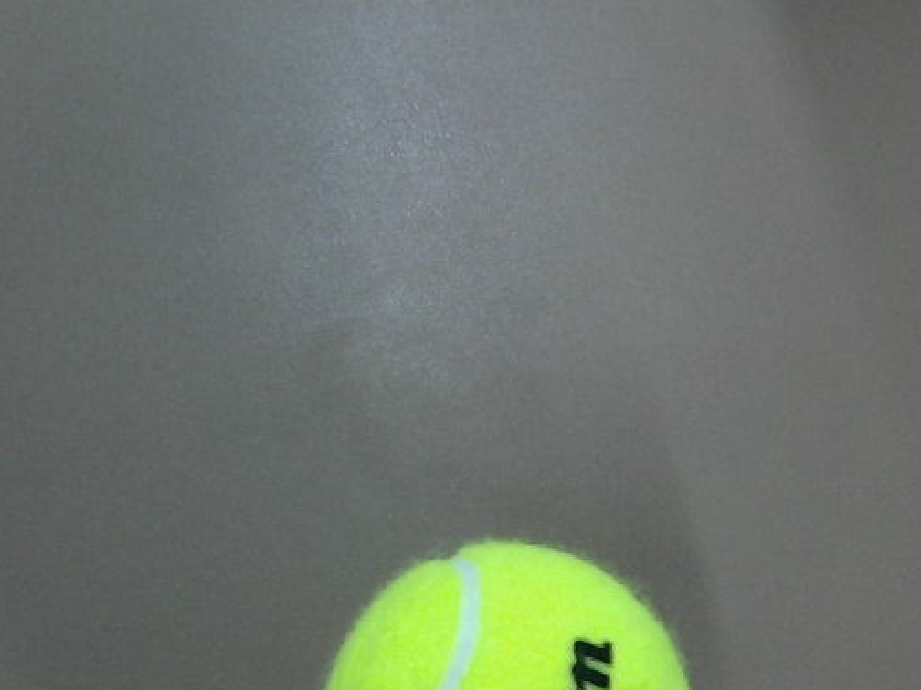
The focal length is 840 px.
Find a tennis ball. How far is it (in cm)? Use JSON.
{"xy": [505, 674], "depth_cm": 13.0}
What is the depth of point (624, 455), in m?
0.209
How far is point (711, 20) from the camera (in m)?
0.249
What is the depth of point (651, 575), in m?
0.201
